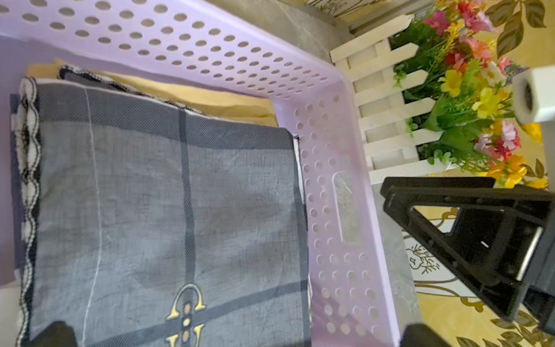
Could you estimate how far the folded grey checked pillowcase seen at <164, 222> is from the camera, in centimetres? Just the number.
19.9

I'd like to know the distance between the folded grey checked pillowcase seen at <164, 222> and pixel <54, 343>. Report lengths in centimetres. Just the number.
11.9

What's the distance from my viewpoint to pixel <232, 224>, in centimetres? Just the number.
25.1

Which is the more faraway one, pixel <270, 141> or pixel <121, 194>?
pixel <270, 141>

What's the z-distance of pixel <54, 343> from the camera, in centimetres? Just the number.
8.2

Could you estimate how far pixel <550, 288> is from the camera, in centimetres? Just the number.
19.9

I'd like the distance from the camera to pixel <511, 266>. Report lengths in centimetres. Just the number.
20.4

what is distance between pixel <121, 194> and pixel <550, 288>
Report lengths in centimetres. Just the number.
22.7

